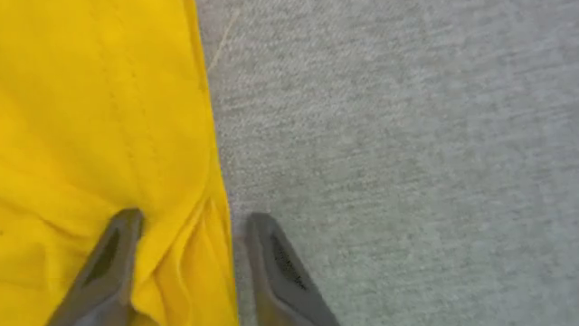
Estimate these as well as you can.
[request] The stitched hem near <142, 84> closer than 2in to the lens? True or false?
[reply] False.
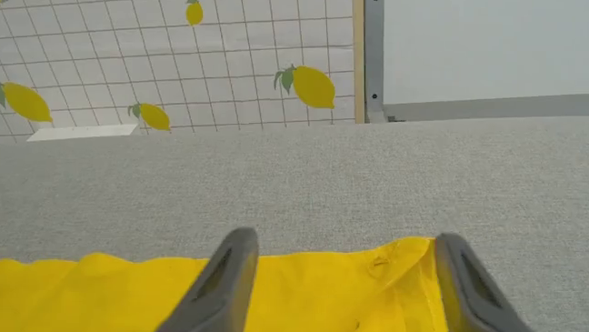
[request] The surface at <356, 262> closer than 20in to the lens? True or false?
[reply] True.
